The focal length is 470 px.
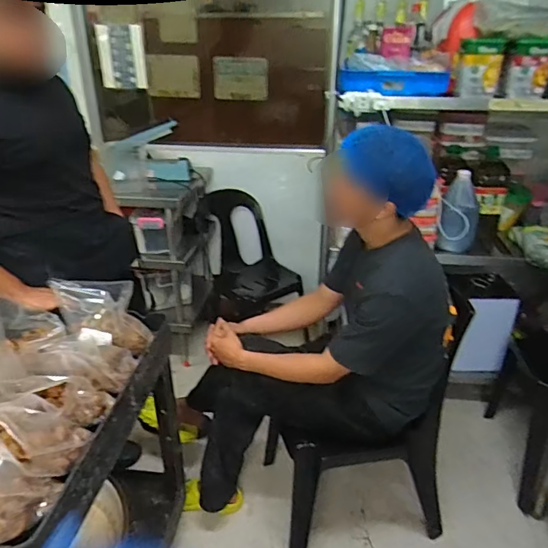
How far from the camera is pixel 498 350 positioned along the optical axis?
207.5 cm

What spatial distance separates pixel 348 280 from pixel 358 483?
765mm

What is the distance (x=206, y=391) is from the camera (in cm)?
149.7

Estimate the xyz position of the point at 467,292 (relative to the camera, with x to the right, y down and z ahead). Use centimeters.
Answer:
(89.2, 8.6, 215.0)

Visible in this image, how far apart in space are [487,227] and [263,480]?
1.359m

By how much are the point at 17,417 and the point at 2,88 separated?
0.850 metres

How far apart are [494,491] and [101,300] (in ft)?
5.376

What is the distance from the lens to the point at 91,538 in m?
1.304

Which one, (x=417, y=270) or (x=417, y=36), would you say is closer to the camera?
(x=417, y=270)

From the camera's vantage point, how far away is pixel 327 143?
1.652 m

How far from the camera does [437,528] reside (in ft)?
5.228

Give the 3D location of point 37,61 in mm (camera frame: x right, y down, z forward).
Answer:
(-618, -556, 1221)

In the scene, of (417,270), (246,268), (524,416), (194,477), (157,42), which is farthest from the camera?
(246,268)

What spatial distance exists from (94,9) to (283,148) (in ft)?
3.873

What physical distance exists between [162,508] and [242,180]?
5.099ft

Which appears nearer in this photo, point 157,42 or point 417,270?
point 417,270

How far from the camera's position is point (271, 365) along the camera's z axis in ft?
4.228

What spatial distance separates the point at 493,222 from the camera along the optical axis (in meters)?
1.913

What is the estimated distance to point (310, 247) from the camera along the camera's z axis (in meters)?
2.557

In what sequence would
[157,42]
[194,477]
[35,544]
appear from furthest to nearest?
[157,42] > [194,477] > [35,544]

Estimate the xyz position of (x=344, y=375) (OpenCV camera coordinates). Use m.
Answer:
(0.183, 0.264, 1.211)

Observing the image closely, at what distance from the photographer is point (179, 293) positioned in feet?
7.304

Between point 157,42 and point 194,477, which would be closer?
point 194,477
